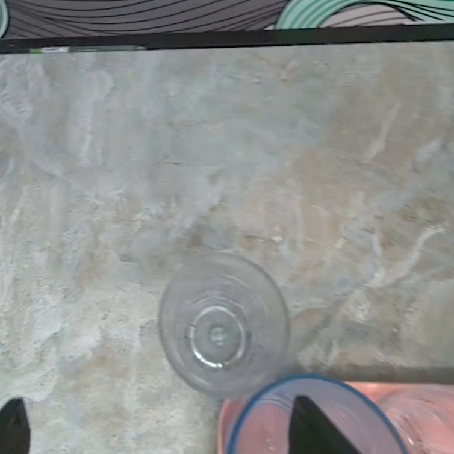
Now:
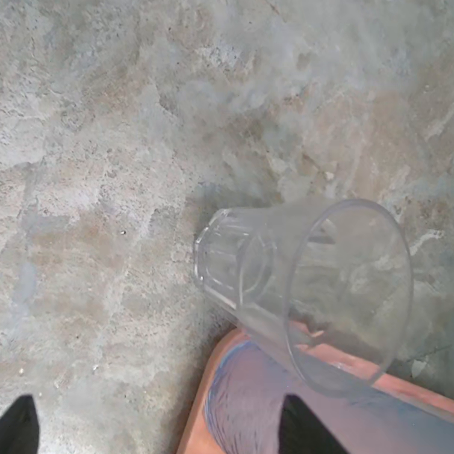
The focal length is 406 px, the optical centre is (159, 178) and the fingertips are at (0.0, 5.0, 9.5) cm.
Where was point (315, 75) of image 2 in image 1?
[229, 181]
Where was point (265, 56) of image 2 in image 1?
[182, 193]
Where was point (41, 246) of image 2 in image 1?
[74, 380]
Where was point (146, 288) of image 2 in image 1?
[153, 384]
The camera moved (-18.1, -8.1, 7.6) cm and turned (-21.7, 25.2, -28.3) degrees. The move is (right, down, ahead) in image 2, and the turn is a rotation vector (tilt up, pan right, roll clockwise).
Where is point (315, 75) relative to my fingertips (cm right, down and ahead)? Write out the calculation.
In image 1: (229, 181)
Lens distortion: small
With the camera's turn undone = (229, 181) rotated by (21.7, -25.2, 28.3) degrees = (81, 13)
Shift in x = 81 - 315 = -234 px
Pixels from centre = 81 - 159 = -78 px
Depth = (focal length * move right - pixels from centre * move ahead) / shift = (406 * (-18.1) - (-78) * 7.6) / (-234) = (-7348.6 - (-592.8)) / (-234) = -6755.8 / (-234) = 28.9 cm
Right of the camera: about 11.2 cm
Down from the camera: about -6.9 cm
Offset = (right, down, depth) - fingertips = (11.2, -6.9, 28.9) - (0.0, 5.0, 9.5) = (11.2, -11.9, 19.4) cm
Would closing now pinch that exact spot? no
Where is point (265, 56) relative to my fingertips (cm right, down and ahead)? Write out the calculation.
In image 1: (182, 193)
Lens distortion: small
With the camera's turn undone = (182, 193) rotated by (21.7, -25.2, 28.3) degrees = (27, -5)
Shift in x = 27 - 265 = -238 px
Pixels from centre = 27 - 159 = -132 px
Depth = (focal length * move right - pixels from centre * move ahead) / shift = (406 * (-18.1) - (-132) * 7.6) / (-238) = (-7348.6 - (-1003.2)) / (-238) = -6345.4 / (-238) = 26.7 cm
Right of the camera: about 7.0 cm
Down from the camera: about -7.6 cm
Offset = (right, down, depth) - fingertips = (7.0, -7.6, 26.7) - (0.0, 5.0, 9.5) = (7.0, -12.6, 17.2) cm
Would closing now pinch that exact spot? no
